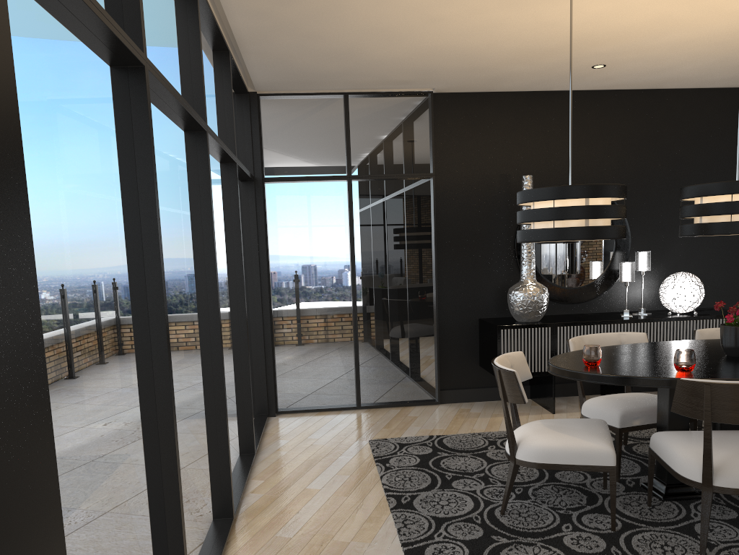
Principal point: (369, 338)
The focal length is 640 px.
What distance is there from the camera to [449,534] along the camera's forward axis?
123 inches

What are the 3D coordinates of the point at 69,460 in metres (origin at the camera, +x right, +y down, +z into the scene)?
(-0.68, 0.27, 1.44)

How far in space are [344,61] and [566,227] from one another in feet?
7.61

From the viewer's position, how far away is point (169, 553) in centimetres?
225

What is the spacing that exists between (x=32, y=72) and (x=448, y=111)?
462 cm

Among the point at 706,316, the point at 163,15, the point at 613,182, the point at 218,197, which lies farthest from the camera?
the point at 613,182

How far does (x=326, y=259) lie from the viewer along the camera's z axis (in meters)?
5.57

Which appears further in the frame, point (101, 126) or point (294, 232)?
point (294, 232)

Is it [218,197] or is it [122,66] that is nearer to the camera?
[122,66]

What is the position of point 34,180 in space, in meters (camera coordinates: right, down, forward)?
(-0.70, -0.33, 1.32)

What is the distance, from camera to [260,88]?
5.14 m

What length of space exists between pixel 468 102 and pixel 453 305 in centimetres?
175

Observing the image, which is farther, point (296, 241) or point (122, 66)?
point (296, 241)

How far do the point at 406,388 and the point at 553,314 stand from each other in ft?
4.93

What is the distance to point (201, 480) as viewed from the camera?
113 inches

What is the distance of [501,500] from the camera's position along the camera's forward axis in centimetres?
351

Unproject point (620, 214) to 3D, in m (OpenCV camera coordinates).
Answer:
(1.21, -0.60, 3.08)

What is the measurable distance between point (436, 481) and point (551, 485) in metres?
0.67

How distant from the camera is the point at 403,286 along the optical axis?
18.6 ft

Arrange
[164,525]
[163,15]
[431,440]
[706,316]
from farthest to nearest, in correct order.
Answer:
[706,316]
[431,440]
[163,15]
[164,525]

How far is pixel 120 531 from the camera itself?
1.76 m

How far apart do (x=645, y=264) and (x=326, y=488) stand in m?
3.53

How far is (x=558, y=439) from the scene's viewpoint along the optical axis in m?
3.20
